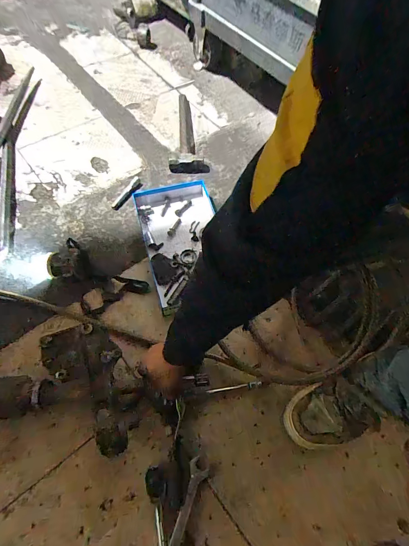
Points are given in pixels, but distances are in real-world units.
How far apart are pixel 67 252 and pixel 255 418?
0.604m

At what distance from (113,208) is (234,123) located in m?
0.584

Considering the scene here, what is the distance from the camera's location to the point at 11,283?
737 mm

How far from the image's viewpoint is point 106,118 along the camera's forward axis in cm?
105.7

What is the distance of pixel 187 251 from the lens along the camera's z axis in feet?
2.612

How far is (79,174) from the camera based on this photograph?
3.095 feet

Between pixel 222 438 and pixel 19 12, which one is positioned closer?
pixel 222 438

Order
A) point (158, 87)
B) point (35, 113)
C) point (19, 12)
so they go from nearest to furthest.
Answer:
point (35, 113)
point (158, 87)
point (19, 12)

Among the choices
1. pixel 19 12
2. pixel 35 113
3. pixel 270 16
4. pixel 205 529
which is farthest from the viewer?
pixel 19 12

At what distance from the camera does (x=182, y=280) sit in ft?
2.445

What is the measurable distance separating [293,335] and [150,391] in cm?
32.2

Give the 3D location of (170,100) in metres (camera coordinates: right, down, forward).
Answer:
(-0.132, -0.674, 1.153)

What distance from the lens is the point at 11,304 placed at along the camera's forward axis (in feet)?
2.293

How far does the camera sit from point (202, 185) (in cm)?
89.9

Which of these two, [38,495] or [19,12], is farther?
[19,12]

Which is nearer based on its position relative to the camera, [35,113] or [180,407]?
[180,407]

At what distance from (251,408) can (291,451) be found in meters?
0.112

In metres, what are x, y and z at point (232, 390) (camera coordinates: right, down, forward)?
(0.059, 0.250, 0.627)

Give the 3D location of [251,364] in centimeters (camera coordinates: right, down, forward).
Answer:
(10.1, 19.8, 63.9)

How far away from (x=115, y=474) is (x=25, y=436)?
0.187m

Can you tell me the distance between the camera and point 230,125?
110.4 centimetres

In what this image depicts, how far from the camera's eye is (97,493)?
1.784 ft

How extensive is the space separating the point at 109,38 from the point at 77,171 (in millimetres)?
1000
